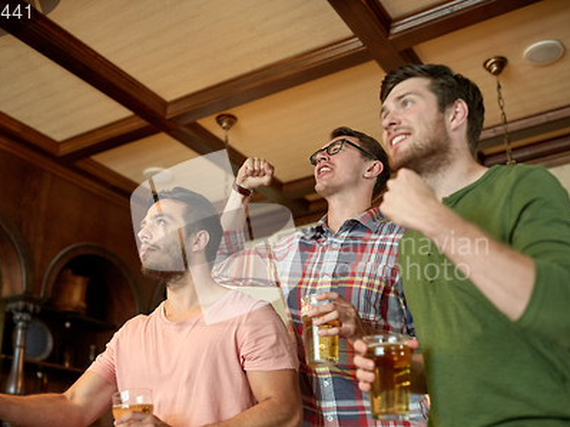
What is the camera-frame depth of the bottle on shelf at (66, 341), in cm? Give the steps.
Opposite edges: (67, 320), (67, 367)
Actual size across the view: about 35.5 cm
Size in pixels = 367 - 320 = 47 px
Focal length: about 580 px
Depth = focal length * actual size / size in pixels = 580 * 35.5 / 47 = 438.1 cm
